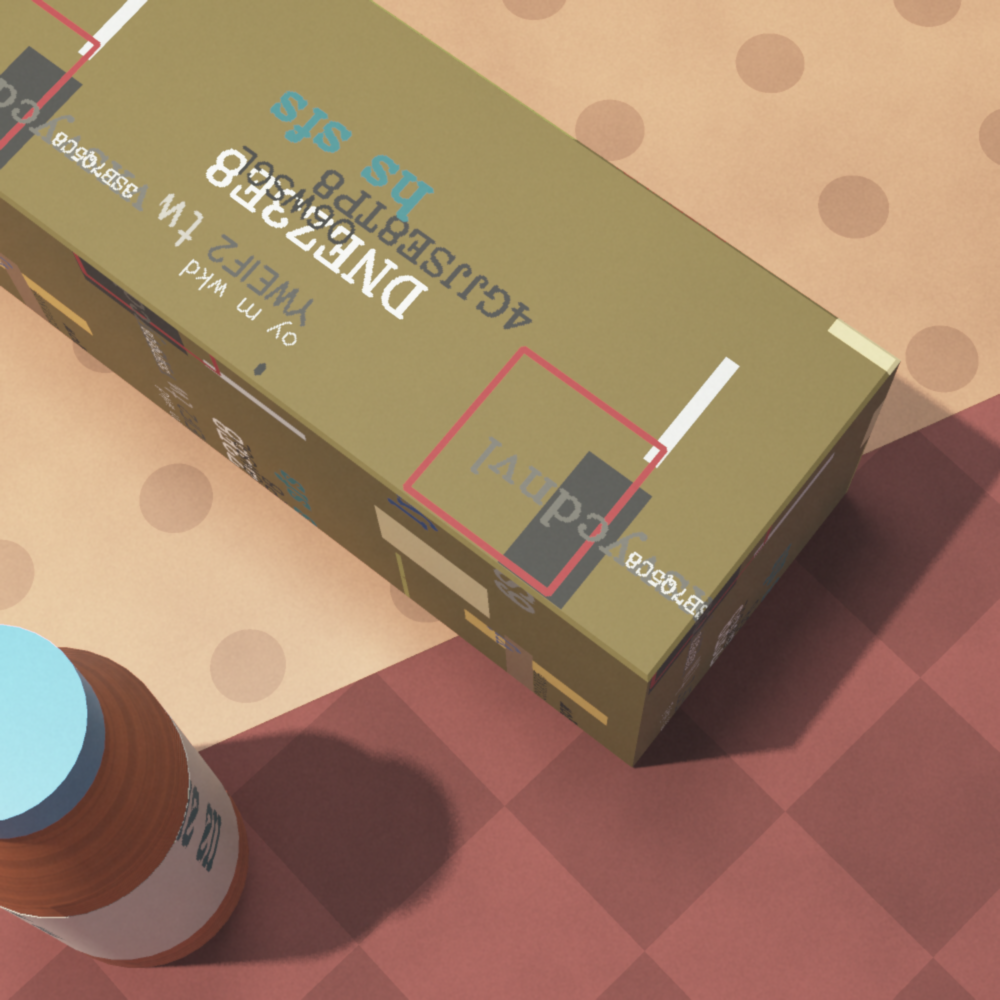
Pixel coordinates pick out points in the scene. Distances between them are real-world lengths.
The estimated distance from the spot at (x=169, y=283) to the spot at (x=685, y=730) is 0.14 m.
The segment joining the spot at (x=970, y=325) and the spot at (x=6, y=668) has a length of 0.24 m.
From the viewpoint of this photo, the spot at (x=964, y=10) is 0.48 m away.
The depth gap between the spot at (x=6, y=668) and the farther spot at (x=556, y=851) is 0.11 m.
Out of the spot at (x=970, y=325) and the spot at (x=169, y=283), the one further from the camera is the spot at (x=970, y=325).
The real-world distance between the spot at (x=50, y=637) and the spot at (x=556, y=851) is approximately 0.12 m.
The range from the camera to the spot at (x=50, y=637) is 0.43 m.
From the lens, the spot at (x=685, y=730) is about 0.42 m away.
